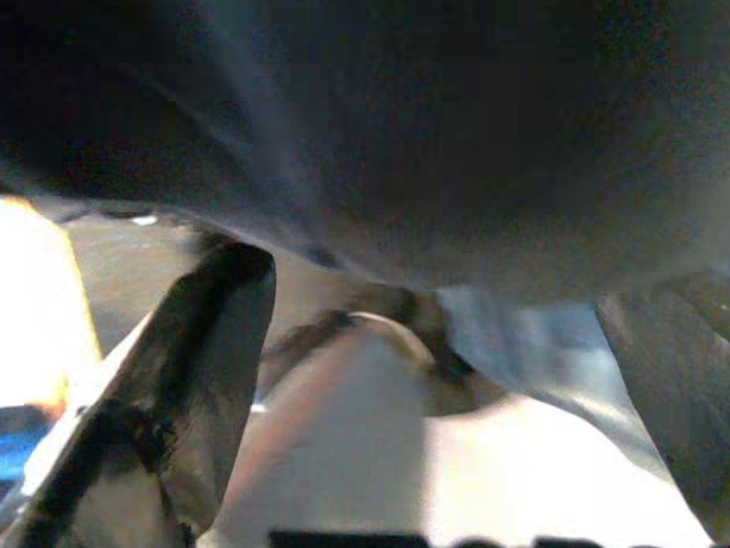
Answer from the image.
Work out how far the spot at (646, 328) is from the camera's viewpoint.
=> Maybe 7.9cm.
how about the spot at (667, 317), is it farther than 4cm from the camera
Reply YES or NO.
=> YES
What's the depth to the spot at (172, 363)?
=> 6.2cm from the camera.
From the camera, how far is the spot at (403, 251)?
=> 7.8cm, roughly.
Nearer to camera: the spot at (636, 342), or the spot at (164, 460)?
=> The spot at (164, 460) is closest.
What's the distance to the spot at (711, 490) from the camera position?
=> Somewhere near 6.9cm.
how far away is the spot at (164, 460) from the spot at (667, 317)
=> Just about 7.5cm.
